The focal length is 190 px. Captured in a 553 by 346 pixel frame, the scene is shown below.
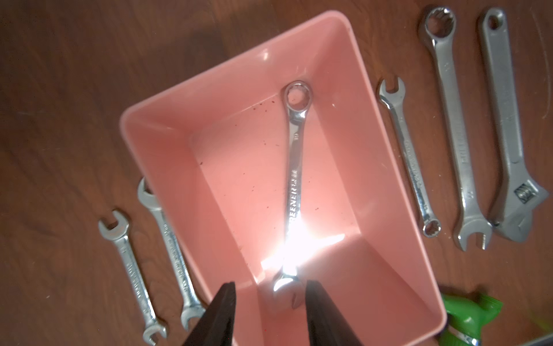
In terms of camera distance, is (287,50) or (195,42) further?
(195,42)

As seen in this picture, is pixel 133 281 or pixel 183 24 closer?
pixel 183 24

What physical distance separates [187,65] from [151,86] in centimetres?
4.4

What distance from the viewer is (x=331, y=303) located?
2.99 inches

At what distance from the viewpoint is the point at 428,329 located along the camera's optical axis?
0.478ft

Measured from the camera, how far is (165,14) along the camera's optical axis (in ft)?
0.662

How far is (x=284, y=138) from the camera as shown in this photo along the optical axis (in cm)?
21.8

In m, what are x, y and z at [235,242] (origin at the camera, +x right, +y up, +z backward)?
(-0.045, -0.074, -0.223)

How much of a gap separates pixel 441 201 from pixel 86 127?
0.417 m

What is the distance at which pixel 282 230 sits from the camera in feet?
0.751

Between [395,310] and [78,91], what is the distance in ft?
1.202

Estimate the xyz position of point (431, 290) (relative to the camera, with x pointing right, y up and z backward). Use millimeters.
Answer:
(123, -85, -151)

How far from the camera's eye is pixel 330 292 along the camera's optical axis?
7.98 inches

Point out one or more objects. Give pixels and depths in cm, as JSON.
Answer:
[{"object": "combination wrench", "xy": [295, 167], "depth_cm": 22.1}]

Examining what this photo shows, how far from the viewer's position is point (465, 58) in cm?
22.1

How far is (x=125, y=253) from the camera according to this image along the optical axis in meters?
0.224

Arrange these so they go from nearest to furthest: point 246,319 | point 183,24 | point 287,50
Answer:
point 287,50 → point 246,319 → point 183,24

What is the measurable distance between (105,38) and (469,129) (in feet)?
1.370
